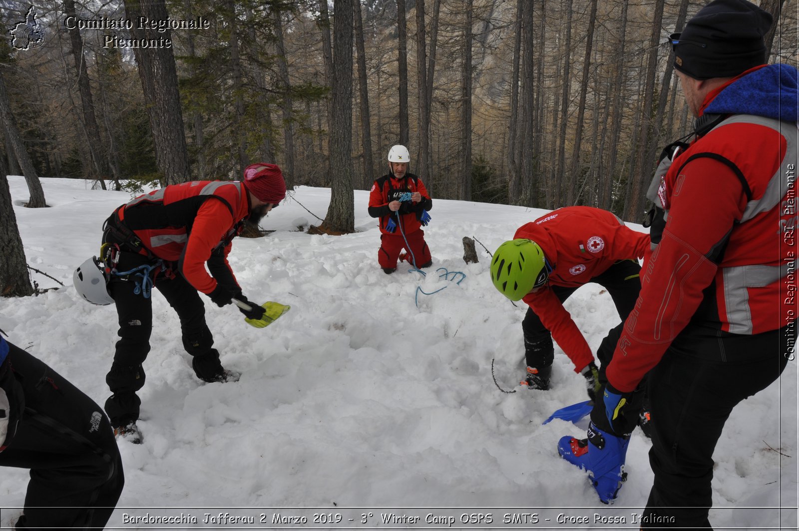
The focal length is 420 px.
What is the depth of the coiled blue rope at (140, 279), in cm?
295.5
